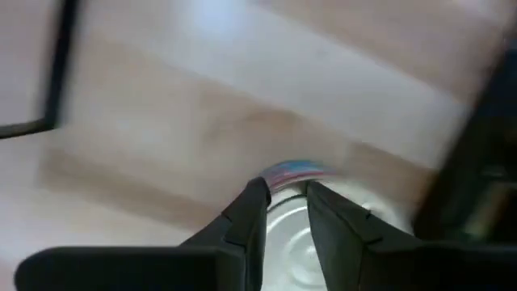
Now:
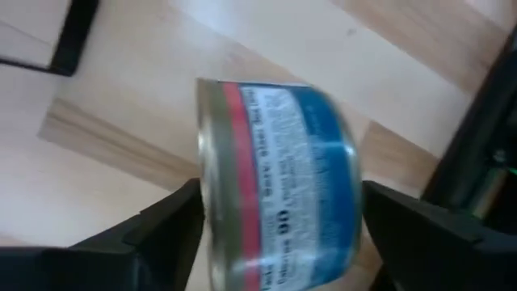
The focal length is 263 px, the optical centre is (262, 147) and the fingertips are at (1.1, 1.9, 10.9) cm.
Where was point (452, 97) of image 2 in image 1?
[444, 106]
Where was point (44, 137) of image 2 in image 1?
[43, 183]
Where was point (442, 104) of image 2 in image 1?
[433, 115]
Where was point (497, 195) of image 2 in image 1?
[499, 209]
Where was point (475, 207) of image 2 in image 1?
[475, 221]
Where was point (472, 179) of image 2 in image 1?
[470, 192]
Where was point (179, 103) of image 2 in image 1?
[168, 143]
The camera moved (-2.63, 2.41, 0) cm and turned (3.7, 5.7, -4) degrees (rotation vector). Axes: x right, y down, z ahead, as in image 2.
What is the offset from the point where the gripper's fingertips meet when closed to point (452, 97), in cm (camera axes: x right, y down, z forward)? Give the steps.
In image 1: (444, 106)
Lens distortion: small
Without the rotation = (444, 106) rotated by (-3.7, -5.7, 4) degrees = (408, 136)
Parallax in x = 408 - 452 = -44 px
Pixels from centre = 408 - 262 = 146 px
Depth = (focal length × move right - pixels from centre × move ahead) / parallax = (263 × (-2.63) - 146 × 0) / (-44) = (-691.69 - 0) / (-44) = -691.69 / (-44) = 15.7 cm
Right of the camera ≈ 11.5 cm
Down from the camera ≈ -3.0 cm
Offset = (right, down, depth) - fingertips = (11.5, -3.0, 15.7) - (1.1, 1.9, 10.9) = (10.4, -4.9, 4.8) cm
If I closed now, would that point be between the fingertips? no
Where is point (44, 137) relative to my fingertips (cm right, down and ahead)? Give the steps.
In image 1: (43, 183)
Lens distortion: small
Without the rotation = (43, 183) rotated by (-3.7, -5.7, 4) degrees = (-11, 187)
Parallax in x = -11 - 44 = -55 px
Pixels from centre = -11 - 262 = -273 px
Depth = (focal length × move right - pixels from centre × move ahead) / parallax = (263 × (-2.63) - (-273) × 0) / (-55) = (-691.69 - 0) / (-55) = -691.69 / (-55) = 12.6 cm
Right of the camera ≈ -10.6 cm
Down from the camera ≈ -0.5 cm
Offset = (right, down, depth) - fingertips = (-10.6, -0.5, 12.6) - (1.1, 1.9, 10.9) = (-11.7, -2.4, 1.7) cm
If I closed now, would that point be between the fingertips? no
